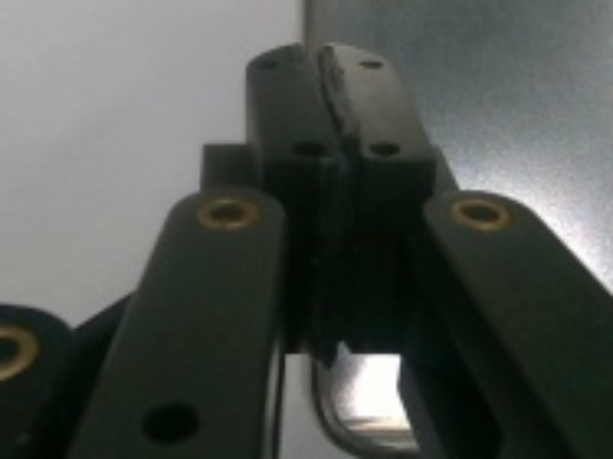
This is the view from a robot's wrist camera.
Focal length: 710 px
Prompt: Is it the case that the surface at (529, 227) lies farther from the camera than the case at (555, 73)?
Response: no

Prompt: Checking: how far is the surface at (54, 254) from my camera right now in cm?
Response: 19.5 cm

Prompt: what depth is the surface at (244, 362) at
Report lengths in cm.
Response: 6.0 cm

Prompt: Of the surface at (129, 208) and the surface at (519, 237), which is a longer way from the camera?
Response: the surface at (129, 208)

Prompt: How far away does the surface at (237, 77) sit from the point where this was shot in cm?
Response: 24.2 cm

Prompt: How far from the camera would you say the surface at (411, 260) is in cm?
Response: 8.5 cm

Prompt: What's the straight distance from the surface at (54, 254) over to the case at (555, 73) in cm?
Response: 13.6 cm

